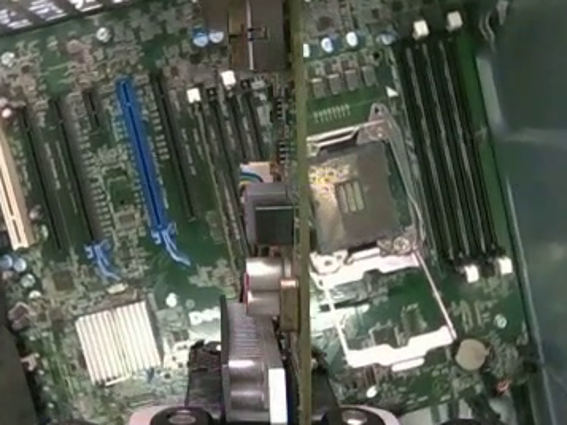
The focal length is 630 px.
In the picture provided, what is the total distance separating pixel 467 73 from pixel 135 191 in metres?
0.211

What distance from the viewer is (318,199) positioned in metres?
0.380

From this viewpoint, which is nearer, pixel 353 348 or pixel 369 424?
pixel 369 424

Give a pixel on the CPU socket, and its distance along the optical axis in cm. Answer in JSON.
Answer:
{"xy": [361, 202], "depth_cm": 38.3}

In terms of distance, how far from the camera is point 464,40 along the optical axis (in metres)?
0.375

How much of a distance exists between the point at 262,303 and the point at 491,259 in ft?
0.912

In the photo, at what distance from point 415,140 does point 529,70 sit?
3.13 inches

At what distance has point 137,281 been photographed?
0.377 metres

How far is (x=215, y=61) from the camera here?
36.3 cm

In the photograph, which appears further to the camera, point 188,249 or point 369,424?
point 188,249

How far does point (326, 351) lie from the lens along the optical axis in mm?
394

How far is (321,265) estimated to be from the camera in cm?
38.2

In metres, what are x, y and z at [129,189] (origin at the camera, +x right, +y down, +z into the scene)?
(-0.093, -0.014, 0.369)

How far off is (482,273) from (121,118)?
234 millimetres

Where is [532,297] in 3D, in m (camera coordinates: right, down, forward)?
(0.150, 0.051, 0.394)

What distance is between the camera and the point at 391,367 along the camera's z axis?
0.345m

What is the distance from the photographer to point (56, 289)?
0.373 m

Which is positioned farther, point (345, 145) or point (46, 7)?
point (345, 145)
